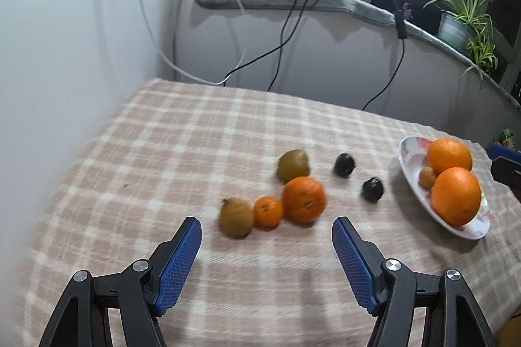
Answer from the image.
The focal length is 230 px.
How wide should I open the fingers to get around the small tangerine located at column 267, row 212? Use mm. 24mm
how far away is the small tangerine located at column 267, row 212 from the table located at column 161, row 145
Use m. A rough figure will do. 0.14m
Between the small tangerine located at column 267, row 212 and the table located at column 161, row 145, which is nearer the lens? the small tangerine
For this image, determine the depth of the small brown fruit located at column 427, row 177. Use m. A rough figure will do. 0.23m
